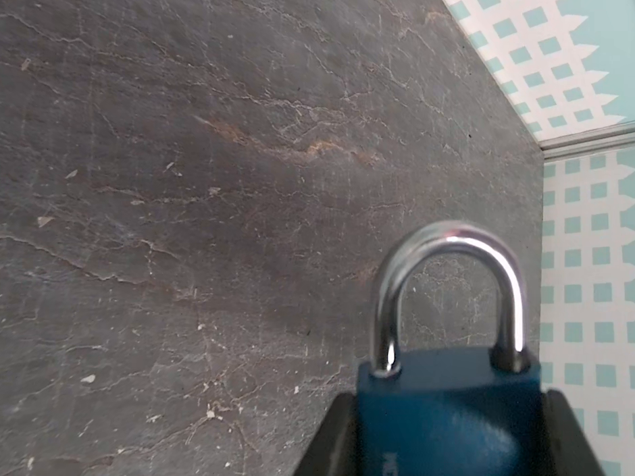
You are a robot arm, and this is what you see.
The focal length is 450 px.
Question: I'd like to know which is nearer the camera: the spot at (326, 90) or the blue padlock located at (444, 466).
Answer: It's the blue padlock located at (444, 466).

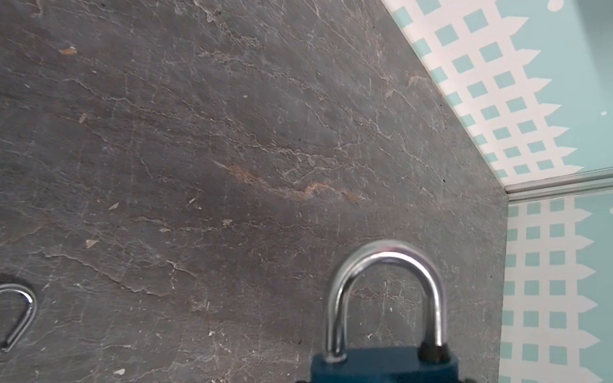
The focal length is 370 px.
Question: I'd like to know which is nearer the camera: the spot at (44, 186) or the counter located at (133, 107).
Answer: It's the spot at (44, 186).

